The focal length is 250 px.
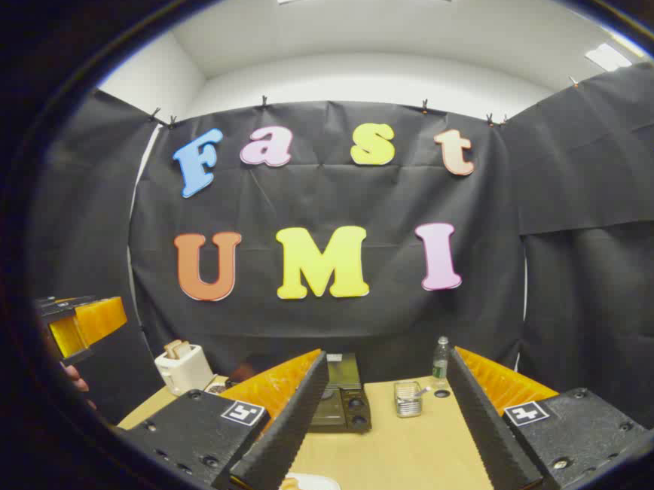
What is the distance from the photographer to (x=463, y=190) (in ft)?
3.18

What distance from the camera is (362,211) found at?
3.238ft

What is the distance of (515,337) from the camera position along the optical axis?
810 millimetres

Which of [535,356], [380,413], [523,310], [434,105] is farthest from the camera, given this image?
[434,105]

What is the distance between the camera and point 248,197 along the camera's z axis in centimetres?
98.6

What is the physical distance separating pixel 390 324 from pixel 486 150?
1110mm

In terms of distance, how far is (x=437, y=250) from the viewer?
0.92 meters

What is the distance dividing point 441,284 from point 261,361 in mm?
755

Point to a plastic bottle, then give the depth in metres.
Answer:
(439, 360), 0.642 metres

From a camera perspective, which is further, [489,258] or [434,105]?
[434,105]

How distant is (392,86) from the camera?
3.828ft

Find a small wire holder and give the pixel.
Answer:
(407, 399)

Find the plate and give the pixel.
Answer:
(333, 485)

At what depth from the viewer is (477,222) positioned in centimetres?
94.5

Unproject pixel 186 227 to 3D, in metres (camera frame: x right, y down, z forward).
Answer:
(-0.639, -0.095, 0.952)

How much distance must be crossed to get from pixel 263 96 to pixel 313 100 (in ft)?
0.93

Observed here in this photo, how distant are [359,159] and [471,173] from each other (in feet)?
1.83

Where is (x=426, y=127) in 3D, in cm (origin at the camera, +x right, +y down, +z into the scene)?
(47.9, -72.0, 106.6)

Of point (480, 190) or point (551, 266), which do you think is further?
point (480, 190)

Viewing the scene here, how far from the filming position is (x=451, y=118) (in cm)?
107.0
